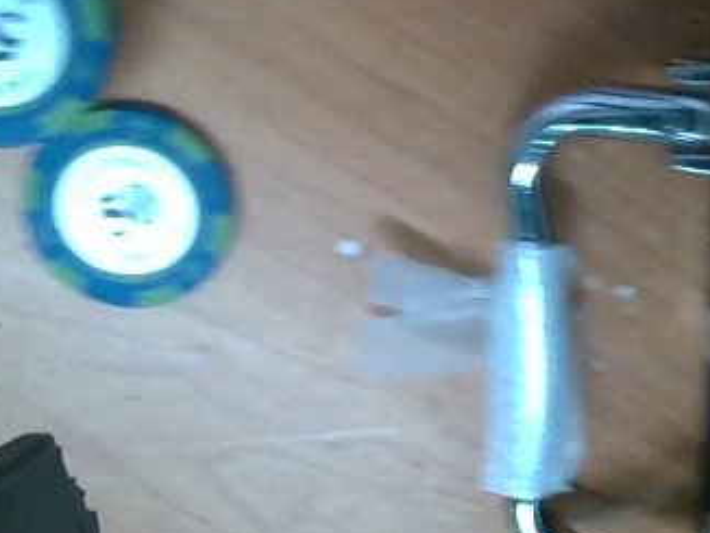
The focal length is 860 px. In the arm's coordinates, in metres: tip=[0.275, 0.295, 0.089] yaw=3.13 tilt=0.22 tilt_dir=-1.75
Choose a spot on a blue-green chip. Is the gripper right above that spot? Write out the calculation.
Blue-green chip: at (131, 201)
Where the gripper would land: (471, 260)
Offset right in the picture ≈ -0.065 m
Offset up in the picture ≈ 0.013 m
Picture right, in the arm's axes = (cos(yaw), sin(yaw)) = (cos(3.13), sin(3.13)) = (-1.000, 0.012)
Picture up, in the arm's axes = (-sin(yaw), cos(yaw)) = (-0.012, -1.000)
Move = offset right * picture right + offset up * picture up = -0.065 * (-1.000, 0.012) + 0.013 * (-0.012, -1.000) = (0.065, -0.014) m
New position = tip + move = (0.275, 0.295) + (0.065, -0.014) = (0.340, 0.281) m
Distance to move = sqrt(0.065^2 + (-0.014)^2) = 0.066 m
Lined up (within 0.02 m)? 0.066 >= 0.02, so no
